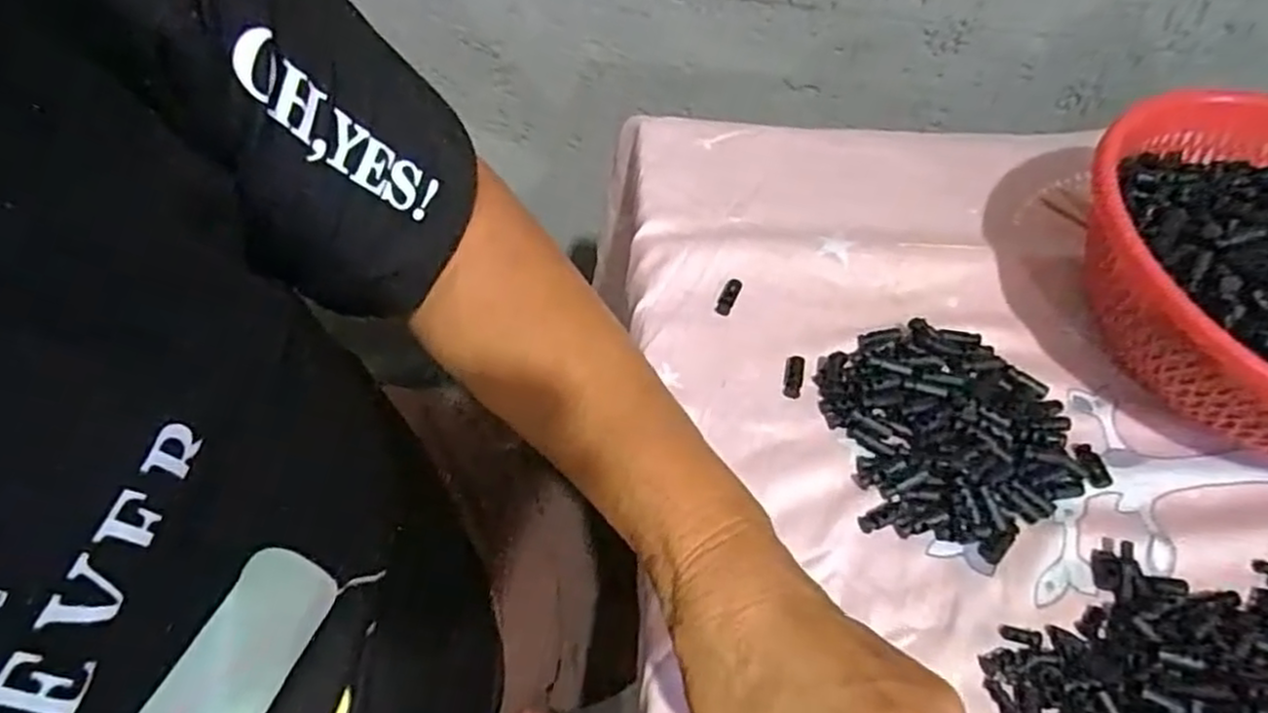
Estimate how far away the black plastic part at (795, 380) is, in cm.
41.6
